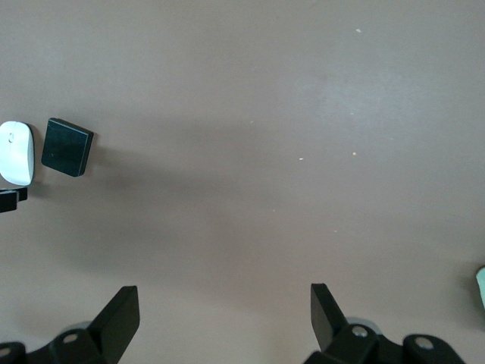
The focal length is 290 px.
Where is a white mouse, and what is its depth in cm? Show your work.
Position in the image: (16, 136)
Edges: (17, 121), (17, 183)
Span in the image = 183 - 121 = 62 px
True span ≈ 11.1 cm
Distance from the camera = focal length · true span / span in the image = 290 · 11.1 / 62 = 51.9 cm
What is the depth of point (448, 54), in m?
0.416
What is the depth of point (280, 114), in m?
0.460
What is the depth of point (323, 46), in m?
0.430
